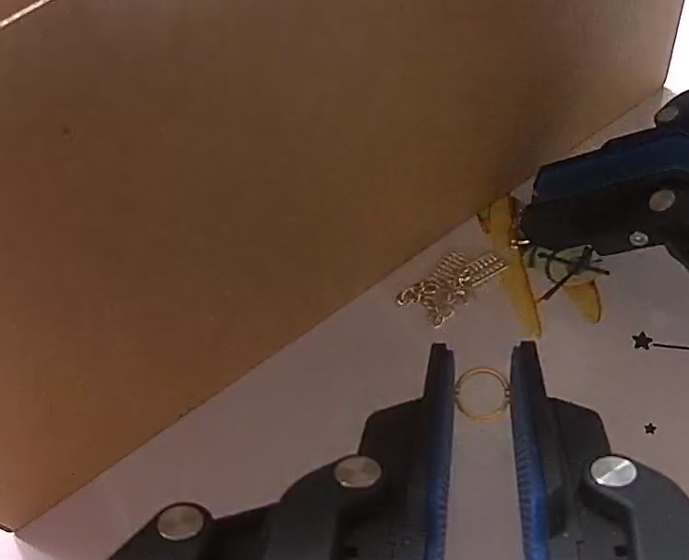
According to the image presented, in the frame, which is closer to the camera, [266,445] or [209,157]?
[209,157]

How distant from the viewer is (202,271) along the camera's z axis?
0.421ft

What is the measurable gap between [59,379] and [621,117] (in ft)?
0.71

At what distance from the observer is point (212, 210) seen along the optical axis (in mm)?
119

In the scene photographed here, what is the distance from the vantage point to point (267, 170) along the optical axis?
121 mm

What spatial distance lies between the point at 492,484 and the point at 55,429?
0.11 meters

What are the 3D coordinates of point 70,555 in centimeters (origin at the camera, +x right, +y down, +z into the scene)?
(-8.2, 7.8, 13.6)

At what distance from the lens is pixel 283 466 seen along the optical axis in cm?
14.4

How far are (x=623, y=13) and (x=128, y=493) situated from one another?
0.21 metres

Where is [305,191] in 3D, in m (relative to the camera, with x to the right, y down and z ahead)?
(-0.009, -0.020, 0.132)

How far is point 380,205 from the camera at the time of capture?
0.15 meters

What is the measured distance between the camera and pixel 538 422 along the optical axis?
0.302ft

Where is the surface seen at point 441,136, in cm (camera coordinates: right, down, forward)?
(2.6, -3.8, 14.8)

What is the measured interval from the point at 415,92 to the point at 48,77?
8.5 cm

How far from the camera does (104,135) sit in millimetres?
93

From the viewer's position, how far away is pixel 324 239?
0.15 m

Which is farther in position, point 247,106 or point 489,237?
point 489,237

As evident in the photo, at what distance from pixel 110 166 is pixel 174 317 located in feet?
0.15

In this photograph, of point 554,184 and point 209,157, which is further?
point 554,184

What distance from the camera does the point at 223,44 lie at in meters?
0.10

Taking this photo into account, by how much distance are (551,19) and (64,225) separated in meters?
0.13
